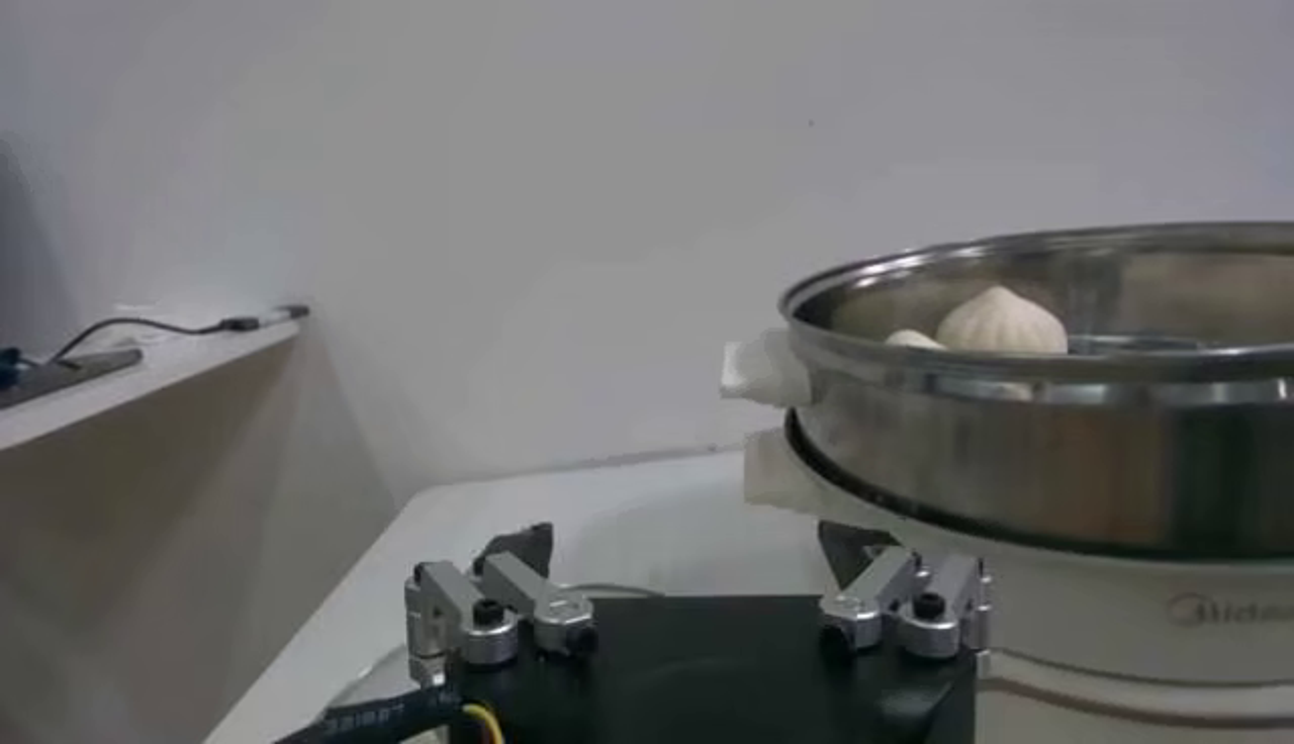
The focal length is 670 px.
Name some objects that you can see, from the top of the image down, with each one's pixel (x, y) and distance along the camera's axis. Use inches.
- black electronic device: [25, 383]; 19.3 in
- metal steamer pot: [1167, 427]; 8.1 in
- white electric steamer base: [1086, 647]; 9.6 in

